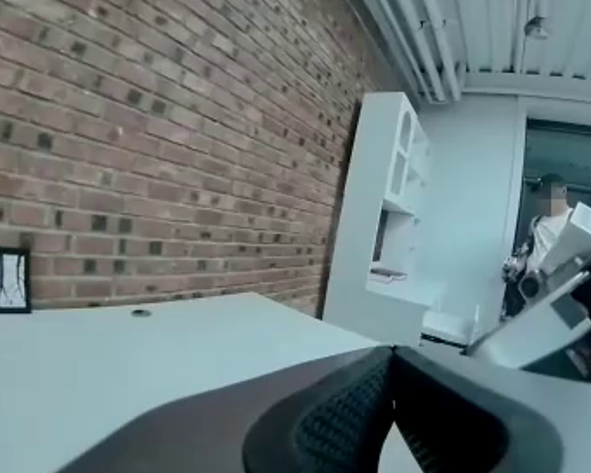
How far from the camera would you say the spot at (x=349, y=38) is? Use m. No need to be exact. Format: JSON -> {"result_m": 1.3}
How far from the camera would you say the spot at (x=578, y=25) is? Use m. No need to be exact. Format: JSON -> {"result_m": 0.8}
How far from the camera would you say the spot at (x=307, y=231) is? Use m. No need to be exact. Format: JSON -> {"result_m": 1.4}
